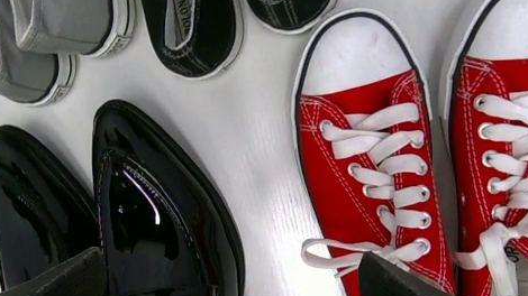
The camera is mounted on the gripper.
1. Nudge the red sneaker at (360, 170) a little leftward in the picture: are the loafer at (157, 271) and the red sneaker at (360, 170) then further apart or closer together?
closer together
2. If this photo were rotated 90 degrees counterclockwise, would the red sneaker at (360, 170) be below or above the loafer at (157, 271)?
above
